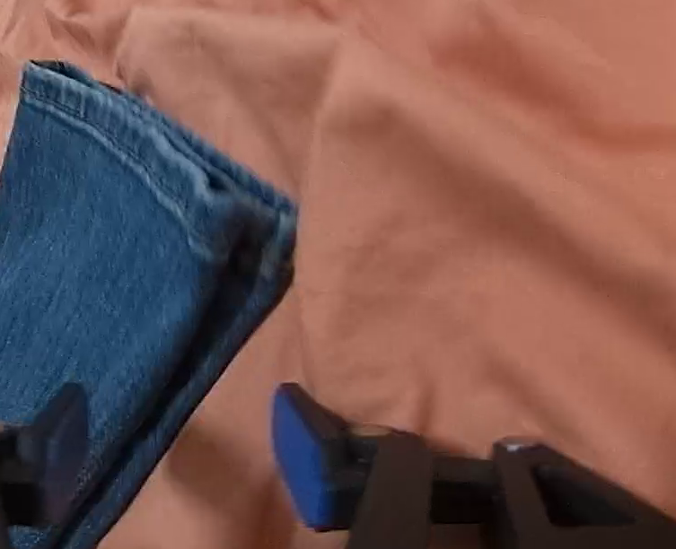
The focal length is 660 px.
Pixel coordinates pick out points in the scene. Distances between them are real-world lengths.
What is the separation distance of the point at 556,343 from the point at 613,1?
64 millimetres

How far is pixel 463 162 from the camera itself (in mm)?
123

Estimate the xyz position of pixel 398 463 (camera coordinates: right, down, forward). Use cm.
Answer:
(0.9, 2.6, 8.9)

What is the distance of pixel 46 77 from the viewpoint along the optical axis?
247 mm

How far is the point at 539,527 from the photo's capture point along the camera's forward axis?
7.1cm

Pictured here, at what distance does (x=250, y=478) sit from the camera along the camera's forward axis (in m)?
0.163

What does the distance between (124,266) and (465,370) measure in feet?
0.383

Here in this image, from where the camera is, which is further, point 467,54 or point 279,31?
point 279,31

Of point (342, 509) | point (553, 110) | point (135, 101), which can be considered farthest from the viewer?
point (135, 101)

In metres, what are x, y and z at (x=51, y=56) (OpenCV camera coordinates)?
(-0.138, -0.109, 0.294)

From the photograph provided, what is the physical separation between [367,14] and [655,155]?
0.092 m

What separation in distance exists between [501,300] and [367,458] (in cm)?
3.9

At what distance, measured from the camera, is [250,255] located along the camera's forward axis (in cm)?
17.2

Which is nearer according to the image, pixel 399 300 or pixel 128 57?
pixel 399 300

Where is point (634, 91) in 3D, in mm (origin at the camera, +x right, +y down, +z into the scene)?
(54, -30, 106)

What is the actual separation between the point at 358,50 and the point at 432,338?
68 millimetres

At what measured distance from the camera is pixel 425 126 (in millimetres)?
130

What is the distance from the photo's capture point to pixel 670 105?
0.101 metres

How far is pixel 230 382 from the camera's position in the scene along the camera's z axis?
0.174 meters

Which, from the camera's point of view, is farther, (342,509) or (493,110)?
(493,110)

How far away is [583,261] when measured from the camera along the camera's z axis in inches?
4.17

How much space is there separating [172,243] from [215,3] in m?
0.096

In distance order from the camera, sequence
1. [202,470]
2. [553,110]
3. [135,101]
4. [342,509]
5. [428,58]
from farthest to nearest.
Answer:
[135,101]
[202,470]
[428,58]
[553,110]
[342,509]
